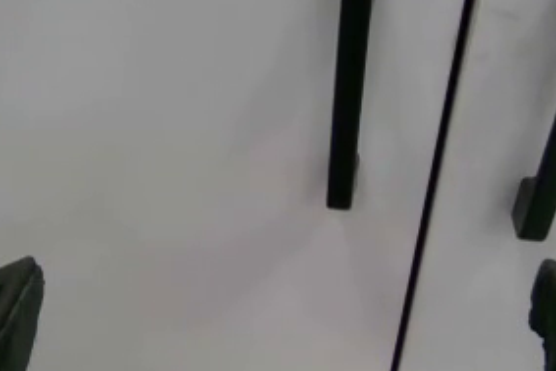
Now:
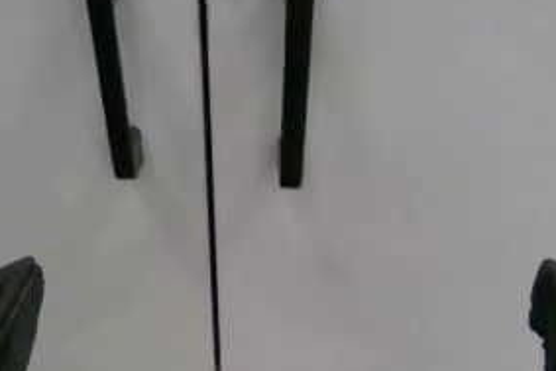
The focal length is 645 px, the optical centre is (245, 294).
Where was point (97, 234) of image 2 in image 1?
[285, 262]
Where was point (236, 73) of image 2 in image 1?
[490, 102]
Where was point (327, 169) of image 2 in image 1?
out of view
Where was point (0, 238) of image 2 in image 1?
[181, 256]
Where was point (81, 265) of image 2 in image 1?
[260, 293]
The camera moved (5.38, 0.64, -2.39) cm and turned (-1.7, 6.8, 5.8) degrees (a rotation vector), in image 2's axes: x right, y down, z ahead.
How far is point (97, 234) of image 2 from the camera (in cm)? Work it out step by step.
Match in image 1: (285, 262)
Lens distortion: small
With the camera's turn undone = (285, 262) rotated by (1.7, -6.8, -5.8) degrees = (204, 243)
Disparity in x = 204 − 97 = 107 px
Pixels from centre = 204 − 245 = -41 px
Depth = (focal length × move right − pixels from centre × move ahead) ÷ disparity = (645 × 5.38 − (-41) × (-2.39)) ÷ 107 = (3470.1 − 97.99) ÷ 107 = 3372.11 ÷ 107 = 31.5 cm
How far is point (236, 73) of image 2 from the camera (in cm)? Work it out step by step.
Match in image 1: (490, 102)
Lens distortion: small
With the camera's turn undone = (490, 102) rotated by (1.7, -6.8, -5.8) degrees = (387, 69)
Disparity in x = 387 − 236 = 151 px
Pixels from centre = 387 − 245 = 142 px
Depth = (focal length × move right − pixels from centre × move ahead) ÷ disparity = (645 × 5.38 − 142 × (-2.39)) ÷ 151 = (3470.1 − (-339.38)) ÷ 151 = 3809.48 ÷ 151 = 25.2 cm
